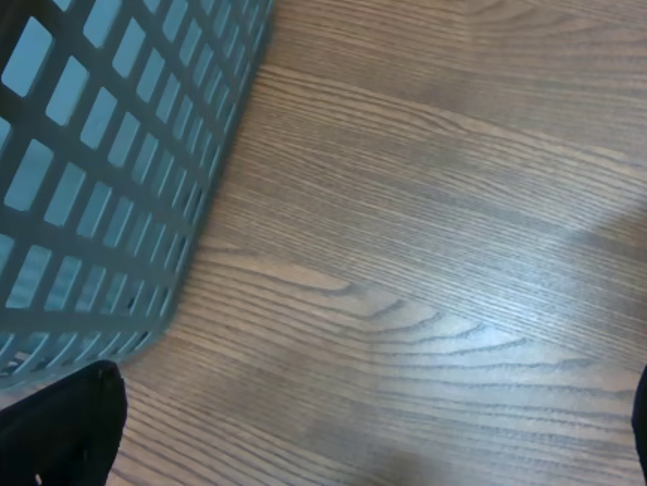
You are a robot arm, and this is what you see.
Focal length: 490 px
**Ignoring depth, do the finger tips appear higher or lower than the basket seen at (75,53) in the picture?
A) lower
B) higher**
A

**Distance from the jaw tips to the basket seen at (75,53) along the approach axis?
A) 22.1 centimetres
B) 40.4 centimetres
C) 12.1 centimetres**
C

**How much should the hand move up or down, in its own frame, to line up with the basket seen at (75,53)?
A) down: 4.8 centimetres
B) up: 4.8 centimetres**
B

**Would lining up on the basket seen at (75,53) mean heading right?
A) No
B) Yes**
A

